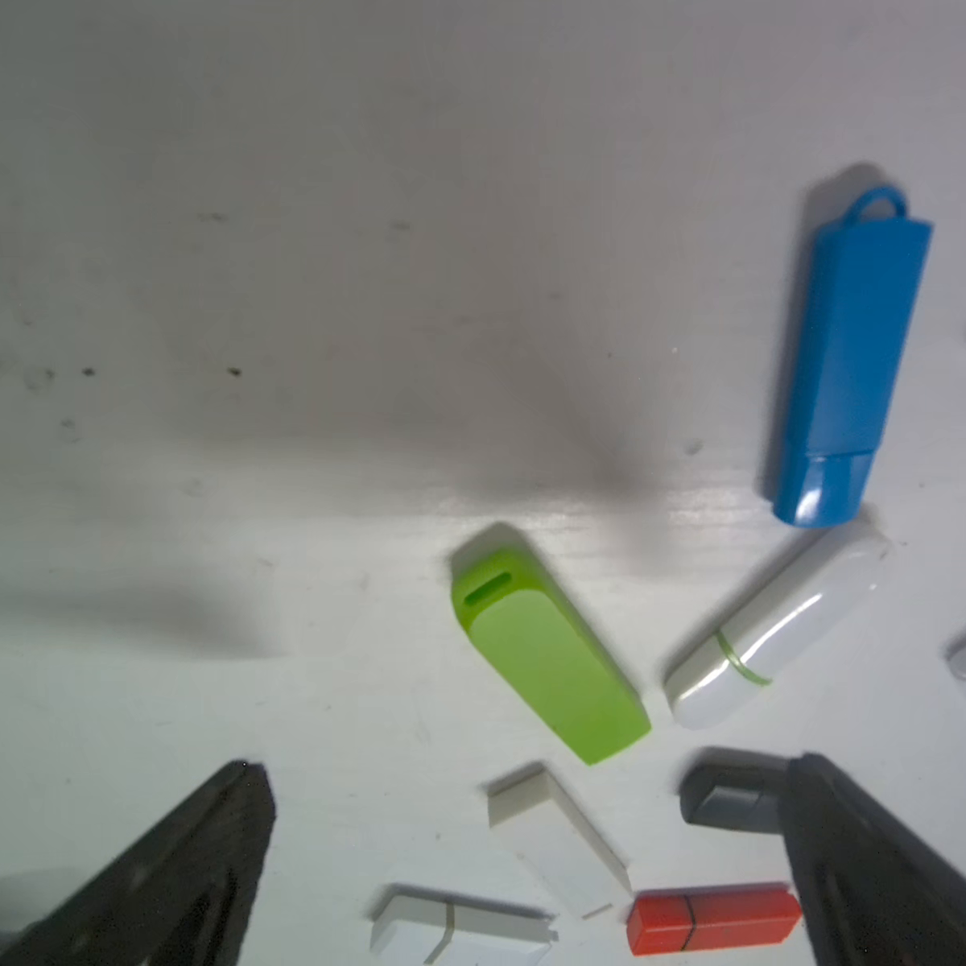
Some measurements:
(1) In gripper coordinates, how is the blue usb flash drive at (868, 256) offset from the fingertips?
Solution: That's 51 mm to the right, 79 mm up and 25 mm forward.
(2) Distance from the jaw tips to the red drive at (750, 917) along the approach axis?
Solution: 33 mm from the fingertips.
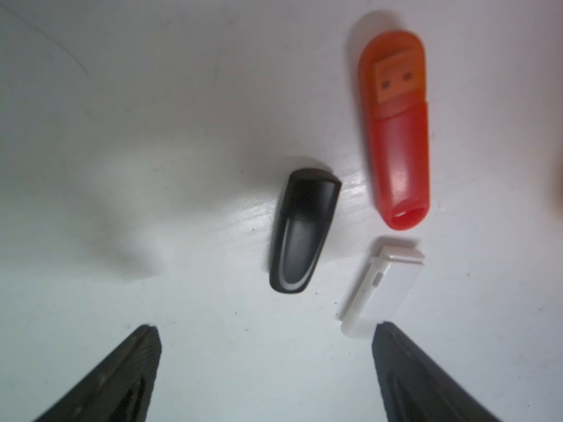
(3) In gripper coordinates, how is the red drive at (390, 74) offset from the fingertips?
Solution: That's 33 mm to the right, 83 mm up and 13 mm forward.
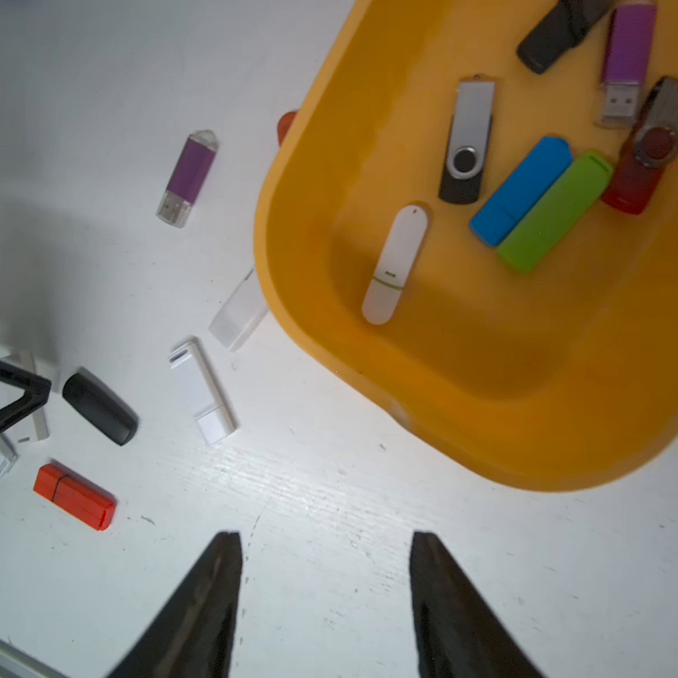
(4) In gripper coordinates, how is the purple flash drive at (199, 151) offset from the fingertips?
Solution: That's 67 mm to the left, 80 mm up and 173 mm forward.
